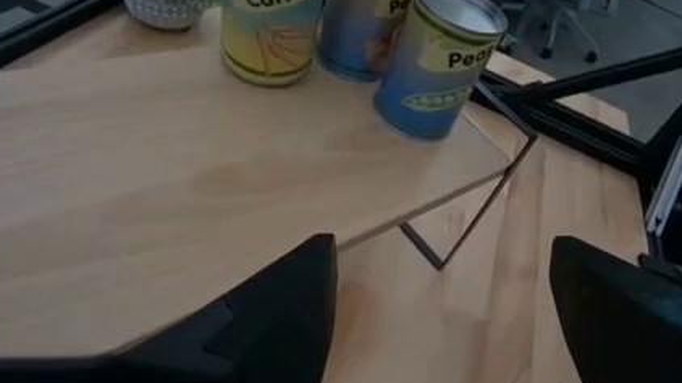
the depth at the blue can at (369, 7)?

0.380 m

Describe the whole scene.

Three cans with printed labels stand near the far edge of a raised light wooden board, with part of a patterned object to their left. A black metal bracket sits at the board's corner, above another wooden surface. Two dark gripper fingers reach in from the bottom, and dark frame bars and a grey floor are visible in the background.

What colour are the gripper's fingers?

The gripper's fingers are black.

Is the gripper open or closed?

It is open.

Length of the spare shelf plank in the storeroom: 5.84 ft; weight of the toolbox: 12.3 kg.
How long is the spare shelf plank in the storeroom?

5.84 ft

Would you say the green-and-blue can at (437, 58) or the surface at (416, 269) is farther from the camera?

the surface at (416, 269)

